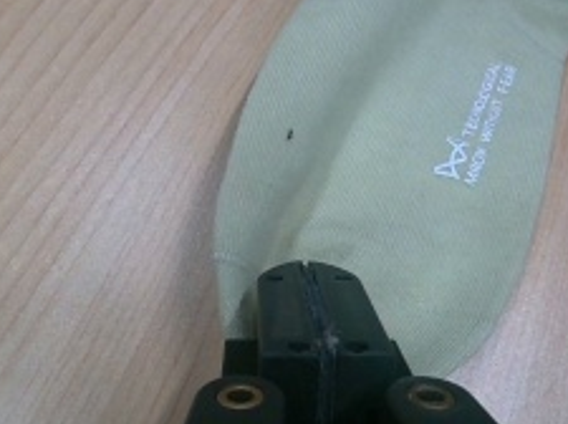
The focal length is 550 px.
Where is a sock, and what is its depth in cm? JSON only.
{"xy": [384, 180], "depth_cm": 11.6}
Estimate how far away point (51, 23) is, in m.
0.148
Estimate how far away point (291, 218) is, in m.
0.108
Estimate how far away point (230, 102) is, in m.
0.140
